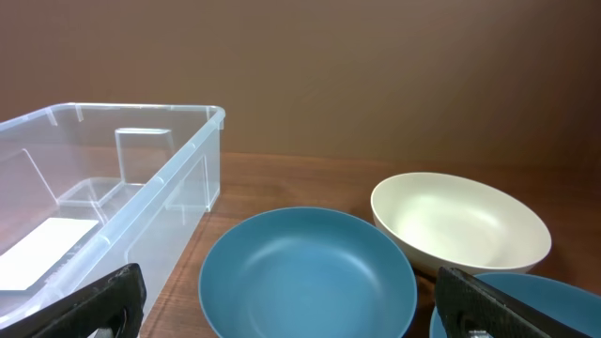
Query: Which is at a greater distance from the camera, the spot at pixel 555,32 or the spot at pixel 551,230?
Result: The spot at pixel 555,32, I'd say.
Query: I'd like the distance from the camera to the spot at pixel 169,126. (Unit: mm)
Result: About 438 millimetres.
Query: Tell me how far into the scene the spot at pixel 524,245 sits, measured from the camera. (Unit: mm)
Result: About 332 millimetres.
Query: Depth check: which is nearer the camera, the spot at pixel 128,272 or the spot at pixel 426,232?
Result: Pretty sure it's the spot at pixel 128,272.
